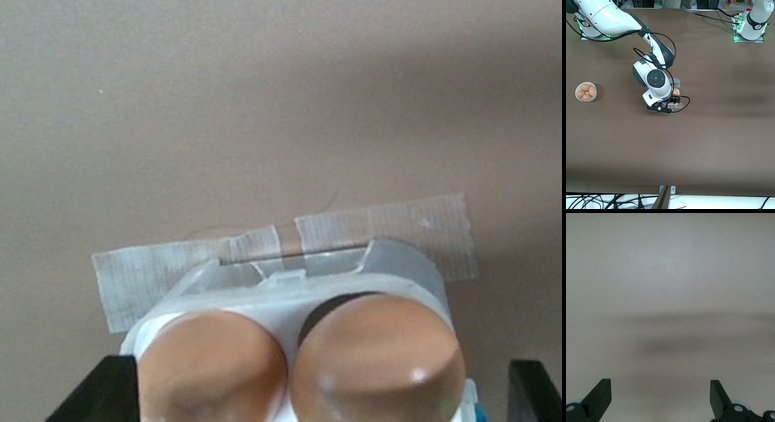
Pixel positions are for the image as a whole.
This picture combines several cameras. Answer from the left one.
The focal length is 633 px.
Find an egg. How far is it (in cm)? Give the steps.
Location: (378, 378)
Opposite edges: (290, 384), (463, 367)
Span in the image = √((463 − 290)² + (384 − 367)²) = 174 px
Real span ≈ 4.6 cm
Distance = focal length × real span / span in the image = 633 × 4.6 / 174 = 16.7 cm
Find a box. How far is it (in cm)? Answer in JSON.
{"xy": [404, 266], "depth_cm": 20.0}
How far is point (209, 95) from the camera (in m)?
0.206
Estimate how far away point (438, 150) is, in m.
0.205
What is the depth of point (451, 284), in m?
0.215
